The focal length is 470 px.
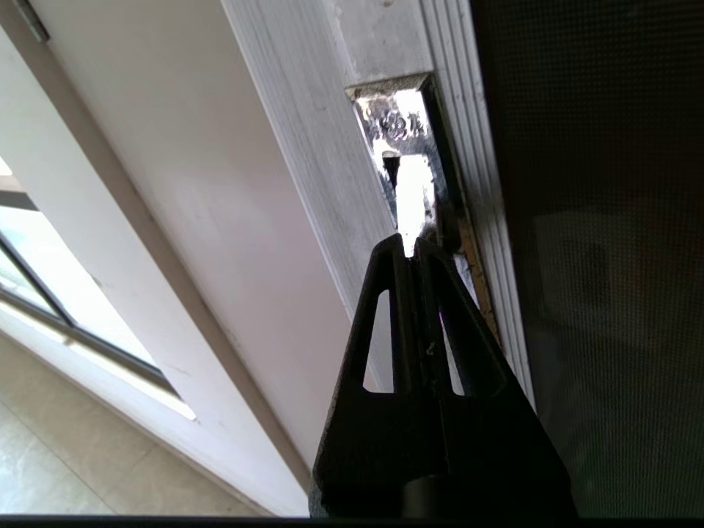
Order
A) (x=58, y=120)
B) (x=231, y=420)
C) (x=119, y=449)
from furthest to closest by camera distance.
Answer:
(x=119, y=449) → (x=231, y=420) → (x=58, y=120)

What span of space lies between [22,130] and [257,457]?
2.878ft

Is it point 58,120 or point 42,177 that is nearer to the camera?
point 58,120

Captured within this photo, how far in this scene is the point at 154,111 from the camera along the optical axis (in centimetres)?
55.3

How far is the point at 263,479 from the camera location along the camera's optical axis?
1320 millimetres

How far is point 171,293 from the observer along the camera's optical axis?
32.67 inches

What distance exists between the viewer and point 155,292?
882 mm

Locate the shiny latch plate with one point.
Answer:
(404, 139)

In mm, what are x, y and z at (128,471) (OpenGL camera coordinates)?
(-944, -876, -2014)

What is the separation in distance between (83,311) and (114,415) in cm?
83.8

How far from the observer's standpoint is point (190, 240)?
720 mm

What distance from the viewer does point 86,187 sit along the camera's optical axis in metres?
0.753

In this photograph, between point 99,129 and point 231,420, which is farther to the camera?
point 231,420

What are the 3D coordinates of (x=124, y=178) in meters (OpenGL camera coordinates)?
(-0.341, 0.128, -0.718)

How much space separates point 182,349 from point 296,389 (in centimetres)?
31.4

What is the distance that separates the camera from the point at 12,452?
7.734 feet

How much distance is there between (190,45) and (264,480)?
3.931 feet

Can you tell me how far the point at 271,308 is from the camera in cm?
69.4
